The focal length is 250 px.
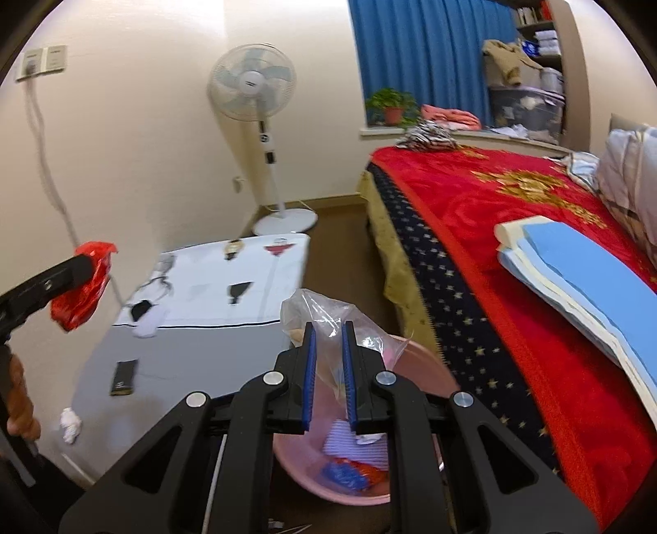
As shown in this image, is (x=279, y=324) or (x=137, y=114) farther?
(x=137, y=114)

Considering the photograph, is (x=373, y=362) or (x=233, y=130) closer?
(x=373, y=362)

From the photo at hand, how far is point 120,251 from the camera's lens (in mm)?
505

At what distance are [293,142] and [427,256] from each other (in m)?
1.36

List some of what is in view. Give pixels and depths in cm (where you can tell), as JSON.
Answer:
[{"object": "clear plastic bag", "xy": [325, 321]}, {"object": "black wrapper", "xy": [123, 378], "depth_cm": 31.8}, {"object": "white crumpled tissue", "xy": [70, 423]}, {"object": "bed", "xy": [493, 267], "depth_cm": 26.0}, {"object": "low table", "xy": [197, 362], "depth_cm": 35.6}, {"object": "pink trash bin", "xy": [411, 362], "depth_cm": 34.9}]

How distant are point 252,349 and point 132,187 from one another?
60.7cm

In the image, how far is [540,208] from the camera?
1.155 ft

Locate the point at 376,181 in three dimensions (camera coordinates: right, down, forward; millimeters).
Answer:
(171, -315, 850)

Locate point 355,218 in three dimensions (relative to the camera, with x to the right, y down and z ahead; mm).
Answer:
(165, -314, 1513)

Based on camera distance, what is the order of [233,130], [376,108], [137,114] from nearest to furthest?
[137,114] → [233,130] → [376,108]

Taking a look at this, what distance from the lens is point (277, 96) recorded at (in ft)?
3.42

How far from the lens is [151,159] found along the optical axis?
617 millimetres

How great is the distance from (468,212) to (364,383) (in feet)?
1.32

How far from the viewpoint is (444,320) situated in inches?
12.22

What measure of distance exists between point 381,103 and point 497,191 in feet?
4.50

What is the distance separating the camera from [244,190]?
1.44 meters

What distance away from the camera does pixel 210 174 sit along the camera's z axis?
103.0cm

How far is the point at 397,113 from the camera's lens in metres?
1.50
